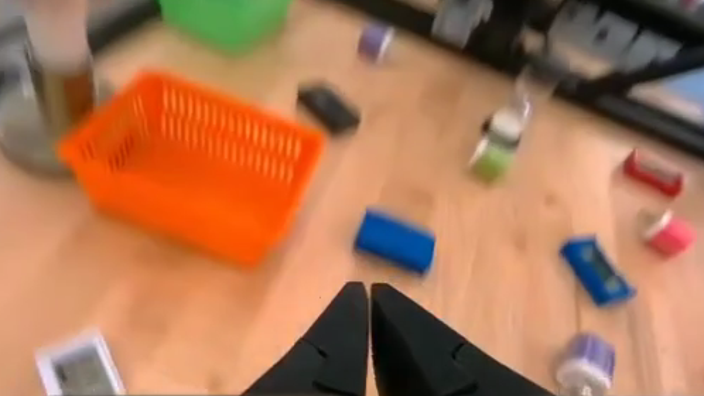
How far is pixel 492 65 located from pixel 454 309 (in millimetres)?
404

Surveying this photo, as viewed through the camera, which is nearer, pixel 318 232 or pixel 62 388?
pixel 62 388

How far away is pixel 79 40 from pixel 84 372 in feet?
0.67

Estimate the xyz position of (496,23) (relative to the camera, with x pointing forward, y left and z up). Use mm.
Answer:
(611, -186, 224)

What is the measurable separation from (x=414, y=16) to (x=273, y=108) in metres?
0.30

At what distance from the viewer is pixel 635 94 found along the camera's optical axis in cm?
66.8

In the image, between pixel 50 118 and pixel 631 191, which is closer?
pixel 50 118

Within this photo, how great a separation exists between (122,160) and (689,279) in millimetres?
530

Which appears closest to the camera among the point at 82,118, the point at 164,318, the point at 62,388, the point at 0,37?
the point at 62,388

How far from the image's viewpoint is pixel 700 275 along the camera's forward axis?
0.47m

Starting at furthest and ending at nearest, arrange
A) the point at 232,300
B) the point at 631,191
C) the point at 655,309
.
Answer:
1. the point at 631,191
2. the point at 655,309
3. the point at 232,300

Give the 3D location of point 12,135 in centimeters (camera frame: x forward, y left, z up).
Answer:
(31.1, 24.2, 4.5)

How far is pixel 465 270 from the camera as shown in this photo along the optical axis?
1.252 feet

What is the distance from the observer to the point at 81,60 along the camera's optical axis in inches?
11.60

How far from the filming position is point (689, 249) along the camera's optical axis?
0.49 m

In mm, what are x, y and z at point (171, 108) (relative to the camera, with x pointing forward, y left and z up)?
(360, 144, 71)

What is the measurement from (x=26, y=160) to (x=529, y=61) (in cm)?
58.2

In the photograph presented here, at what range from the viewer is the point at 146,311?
0.28 meters

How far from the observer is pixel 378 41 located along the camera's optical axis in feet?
1.81

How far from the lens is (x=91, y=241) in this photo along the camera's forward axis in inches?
11.75

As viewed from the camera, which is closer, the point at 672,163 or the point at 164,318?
the point at 164,318

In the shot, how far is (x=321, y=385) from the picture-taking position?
0.195ft

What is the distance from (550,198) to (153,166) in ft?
1.26
